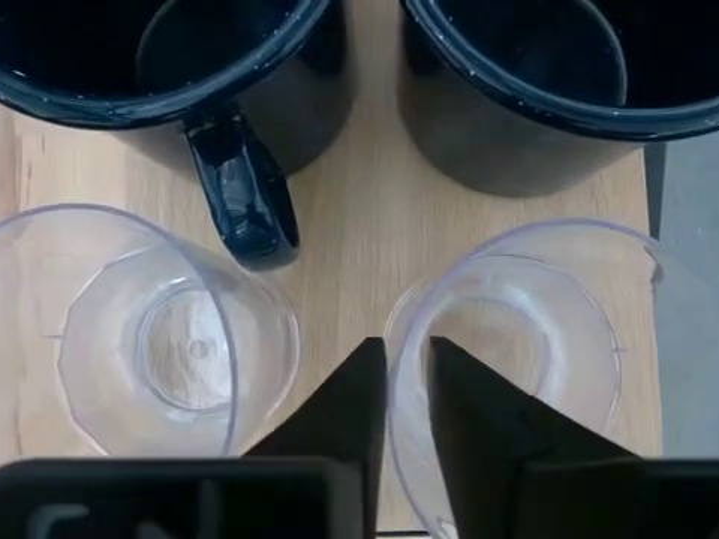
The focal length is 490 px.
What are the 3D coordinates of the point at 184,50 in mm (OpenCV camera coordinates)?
(-68, -85, 189)

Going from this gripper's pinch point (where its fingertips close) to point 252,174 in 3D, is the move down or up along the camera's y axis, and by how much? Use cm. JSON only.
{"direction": "up", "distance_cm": 4.2}

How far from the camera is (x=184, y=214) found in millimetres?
336

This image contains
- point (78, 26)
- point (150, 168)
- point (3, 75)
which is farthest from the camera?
point (150, 168)

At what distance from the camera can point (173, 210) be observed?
1.103ft

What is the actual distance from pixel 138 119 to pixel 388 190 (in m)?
0.102

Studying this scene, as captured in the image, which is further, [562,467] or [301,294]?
[301,294]

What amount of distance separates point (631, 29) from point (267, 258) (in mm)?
148

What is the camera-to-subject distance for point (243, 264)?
0.125 m

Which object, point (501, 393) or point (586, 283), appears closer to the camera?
point (501, 393)

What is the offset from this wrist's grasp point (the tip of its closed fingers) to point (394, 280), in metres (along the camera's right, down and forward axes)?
(0.001, -0.015, 0.071)

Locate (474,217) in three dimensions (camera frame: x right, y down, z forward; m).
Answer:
(0.043, -0.019, 0.181)

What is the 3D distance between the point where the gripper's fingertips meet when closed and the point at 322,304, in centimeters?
7.6

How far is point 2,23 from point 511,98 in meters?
0.121

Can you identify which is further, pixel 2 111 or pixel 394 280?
pixel 2 111

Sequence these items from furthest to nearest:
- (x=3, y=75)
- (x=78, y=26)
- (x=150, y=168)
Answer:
1. (x=150, y=168)
2. (x=78, y=26)
3. (x=3, y=75)

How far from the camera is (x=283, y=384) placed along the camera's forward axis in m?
0.179

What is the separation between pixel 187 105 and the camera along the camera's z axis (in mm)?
96

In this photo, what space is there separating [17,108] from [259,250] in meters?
0.057

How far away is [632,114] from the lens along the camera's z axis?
0.090 m

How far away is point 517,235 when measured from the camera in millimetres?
176

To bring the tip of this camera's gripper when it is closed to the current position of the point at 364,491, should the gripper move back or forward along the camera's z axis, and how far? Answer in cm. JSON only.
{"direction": "back", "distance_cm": 5.3}

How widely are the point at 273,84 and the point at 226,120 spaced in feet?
0.053

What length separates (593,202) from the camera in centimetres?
17.9

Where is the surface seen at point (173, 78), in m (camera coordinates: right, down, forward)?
(-0.072, -0.074, 0.188)

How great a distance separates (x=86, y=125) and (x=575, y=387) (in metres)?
0.165

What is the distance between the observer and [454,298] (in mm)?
175
